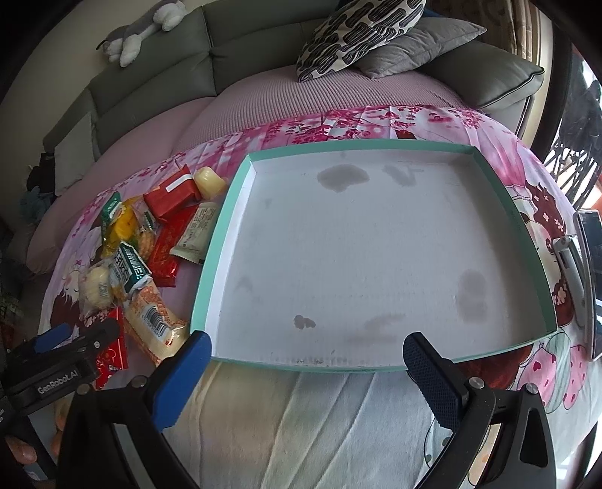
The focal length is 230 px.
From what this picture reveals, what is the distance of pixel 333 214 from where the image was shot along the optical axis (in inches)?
8.57

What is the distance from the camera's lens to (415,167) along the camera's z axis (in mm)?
233

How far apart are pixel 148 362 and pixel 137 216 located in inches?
8.15

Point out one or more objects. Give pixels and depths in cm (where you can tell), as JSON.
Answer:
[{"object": "teal-rimmed white tray", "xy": [210, 278], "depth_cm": 18.5}, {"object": "plush toy", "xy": [139, 29]}]

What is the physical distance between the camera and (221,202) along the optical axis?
0.872ft

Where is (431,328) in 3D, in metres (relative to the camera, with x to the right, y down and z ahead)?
(0.094, 0.047, 0.150)

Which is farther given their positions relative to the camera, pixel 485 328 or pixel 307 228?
pixel 307 228

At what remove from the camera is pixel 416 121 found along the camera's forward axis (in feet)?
0.97

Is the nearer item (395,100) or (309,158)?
(309,158)

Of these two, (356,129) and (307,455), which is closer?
(307,455)

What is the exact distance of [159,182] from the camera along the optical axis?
264 millimetres

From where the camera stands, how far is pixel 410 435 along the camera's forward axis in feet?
0.37

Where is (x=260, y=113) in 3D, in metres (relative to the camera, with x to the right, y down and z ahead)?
(-0.094, -0.318, 0.401)

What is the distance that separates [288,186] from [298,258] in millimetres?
97

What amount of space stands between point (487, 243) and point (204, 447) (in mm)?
307

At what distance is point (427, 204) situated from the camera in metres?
0.20

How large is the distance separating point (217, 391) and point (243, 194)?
0.667ft

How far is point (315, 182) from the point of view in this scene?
246 mm
